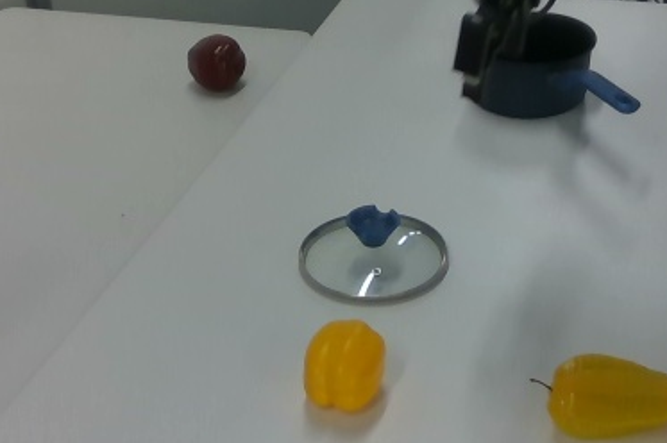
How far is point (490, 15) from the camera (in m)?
1.019
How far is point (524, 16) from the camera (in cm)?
109.3
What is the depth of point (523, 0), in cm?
104.8
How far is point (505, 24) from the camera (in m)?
1.035
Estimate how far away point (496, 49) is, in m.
1.039
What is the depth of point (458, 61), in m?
1.033
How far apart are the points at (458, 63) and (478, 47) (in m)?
0.028
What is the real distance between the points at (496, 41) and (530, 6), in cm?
7.0
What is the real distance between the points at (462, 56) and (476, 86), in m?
0.043
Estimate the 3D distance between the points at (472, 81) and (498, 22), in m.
0.063
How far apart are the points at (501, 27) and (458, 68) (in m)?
0.056
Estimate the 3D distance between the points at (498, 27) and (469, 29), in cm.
4.3
